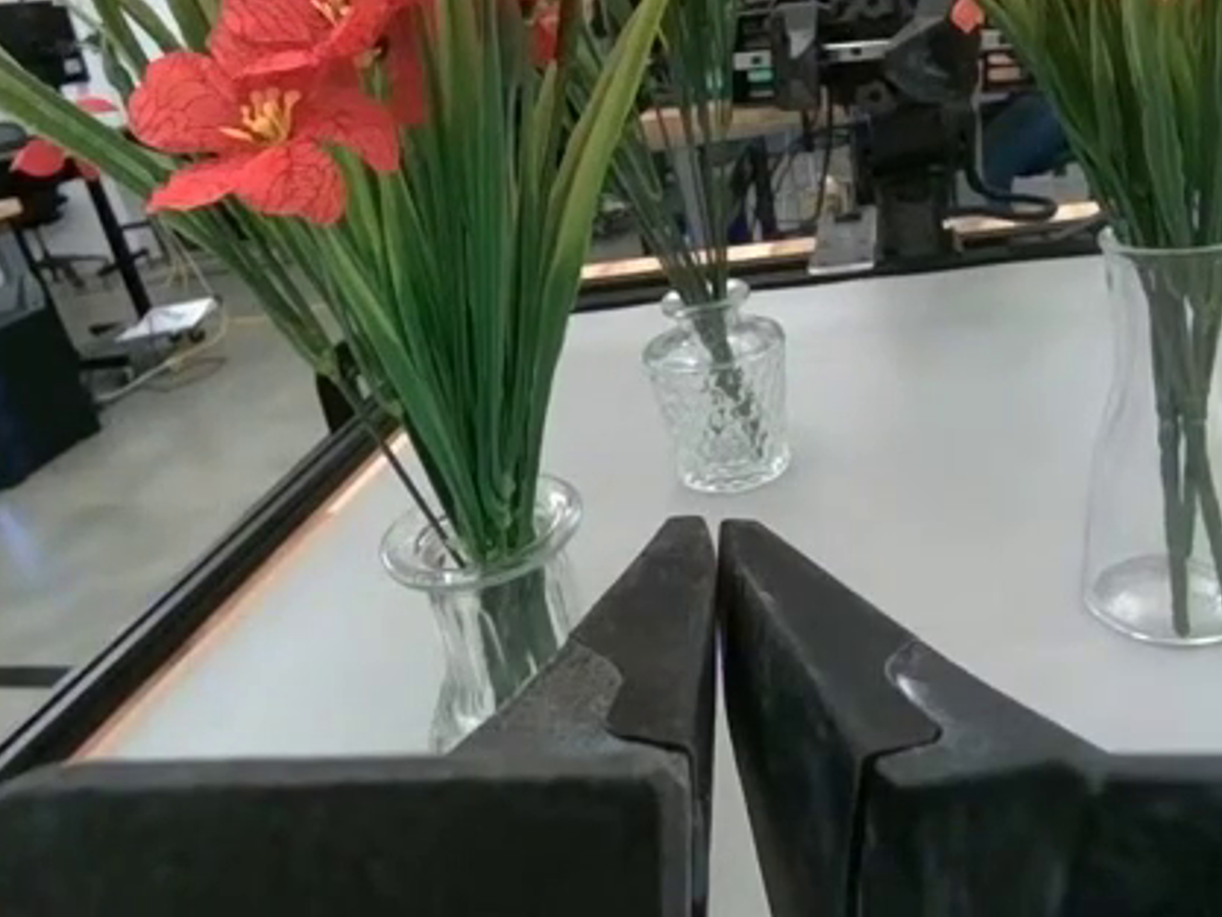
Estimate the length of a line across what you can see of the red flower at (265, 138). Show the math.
Actual size ≈ 3.6 cm
Endpoints: (134, 128), (397, 148)
Apparent size = √((397 - 134)² + (148 - 128)²) = 264 px
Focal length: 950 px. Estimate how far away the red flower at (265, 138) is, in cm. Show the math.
Depth = focal length × actual size / apparent size = 950 × 3.6 / 264 = 13.0 cm
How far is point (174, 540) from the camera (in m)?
2.518
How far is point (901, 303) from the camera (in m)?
0.706
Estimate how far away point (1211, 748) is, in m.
0.296
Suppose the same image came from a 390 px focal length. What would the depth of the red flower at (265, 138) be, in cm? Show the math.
Depth = focal length × actual size / apparent size = 390 × 3.6 / 264 = 5.3 cm
